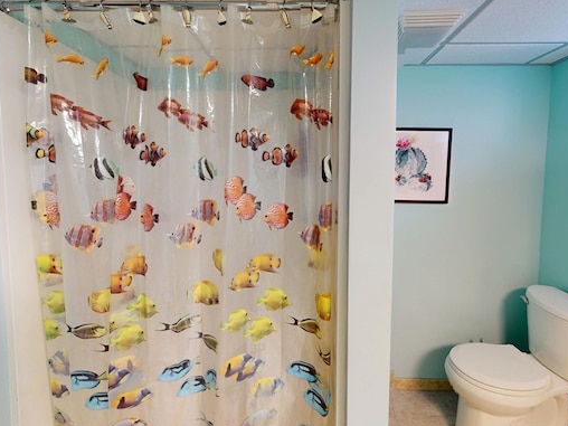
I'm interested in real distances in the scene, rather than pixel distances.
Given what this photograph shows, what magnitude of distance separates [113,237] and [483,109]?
2.09m

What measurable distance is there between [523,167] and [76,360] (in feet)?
8.06

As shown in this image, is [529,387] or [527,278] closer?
[529,387]

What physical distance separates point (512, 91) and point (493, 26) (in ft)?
2.40

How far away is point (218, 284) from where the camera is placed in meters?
1.14

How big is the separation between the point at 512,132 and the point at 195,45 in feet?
6.23

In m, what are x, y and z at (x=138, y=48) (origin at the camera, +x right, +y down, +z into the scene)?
(-0.48, -0.54, 1.03)

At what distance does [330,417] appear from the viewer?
1131 millimetres

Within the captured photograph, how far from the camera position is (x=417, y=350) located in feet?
6.94

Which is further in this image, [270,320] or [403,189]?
[403,189]

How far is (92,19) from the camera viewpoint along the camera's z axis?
102 cm

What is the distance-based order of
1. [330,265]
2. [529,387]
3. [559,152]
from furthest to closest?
[559,152] → [529,387] → [330,265]

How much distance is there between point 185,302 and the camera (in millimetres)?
1154

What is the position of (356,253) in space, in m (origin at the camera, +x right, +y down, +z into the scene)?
(0.21, 0.11, 0.92)

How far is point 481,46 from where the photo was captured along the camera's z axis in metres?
1.53

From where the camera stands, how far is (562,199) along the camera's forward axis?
5.74 feet

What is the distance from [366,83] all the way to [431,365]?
6.58ft

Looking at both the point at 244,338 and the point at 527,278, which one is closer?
the point at 244,338

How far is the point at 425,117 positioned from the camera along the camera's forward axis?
1913 mm

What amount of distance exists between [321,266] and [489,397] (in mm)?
1169

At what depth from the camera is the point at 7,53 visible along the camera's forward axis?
3.39 feet

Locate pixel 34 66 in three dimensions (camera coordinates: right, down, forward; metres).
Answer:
(-0.82, -0.49, 1.05)

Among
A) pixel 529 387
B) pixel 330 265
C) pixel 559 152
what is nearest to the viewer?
pixel 330 265
